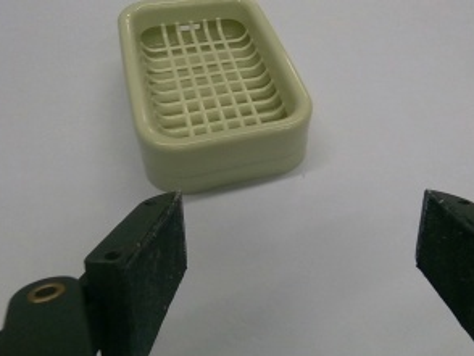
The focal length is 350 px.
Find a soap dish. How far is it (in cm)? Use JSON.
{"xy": [221, 102], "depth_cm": 19.4}
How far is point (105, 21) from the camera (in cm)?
25.0
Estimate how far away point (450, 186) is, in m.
0.188
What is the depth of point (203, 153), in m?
0.156
